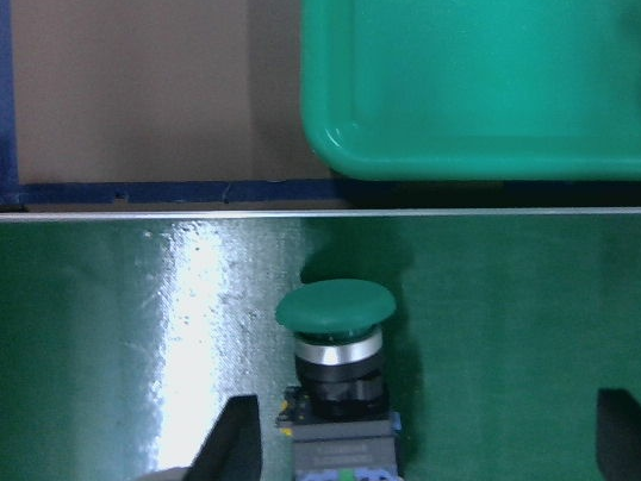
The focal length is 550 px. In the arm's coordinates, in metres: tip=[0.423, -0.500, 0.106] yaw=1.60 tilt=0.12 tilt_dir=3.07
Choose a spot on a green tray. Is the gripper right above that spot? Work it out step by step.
Green tray: pixel (478, 49)
Going straight down, the gripper lands at: (415, 365)
Error right in the image ≈ 0.036 m
Error up in the image ≈ 0.131 m
Image right, in the arm's axes = (cos(yaw), sin(yaw)) = (cos(1.60), sin(1.60)) = (-0.029, 1.000)
Image up, in the arm's axes = (-sin(yaw), cos(yaw)) = (-1.000, -0.029)
Move = error right * image right + error up * image up = 0.036 * (-0.029, 1.000) + 0.131 * (-1.000, -0.029) = (-0.132, 0.032) m
Target = tip + move = (0.423, -0.500) + (-0.132, 0.032) = (0.291, -0.468) m
Length of the move = sqrt((-0.132)^2 + 0.032^2) = 0.136 m
Lined up (within 0.02 m)? 0.136 >= 0.02, so no
